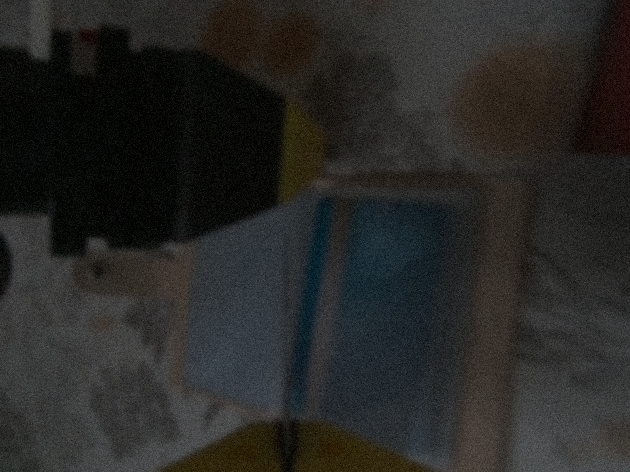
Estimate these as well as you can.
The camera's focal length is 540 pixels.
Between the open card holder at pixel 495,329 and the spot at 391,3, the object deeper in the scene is the spot at 391,3.
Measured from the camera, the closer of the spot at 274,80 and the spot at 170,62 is the spot at 170,62.
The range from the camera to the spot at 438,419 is 7.5 in.
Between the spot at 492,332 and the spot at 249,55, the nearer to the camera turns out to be the spot at 492,332.
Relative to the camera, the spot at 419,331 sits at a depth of 7.7 in.
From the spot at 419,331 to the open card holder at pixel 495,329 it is 1.0 in.
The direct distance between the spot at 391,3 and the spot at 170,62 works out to 4.0 in.
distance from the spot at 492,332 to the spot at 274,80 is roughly 5.7 in
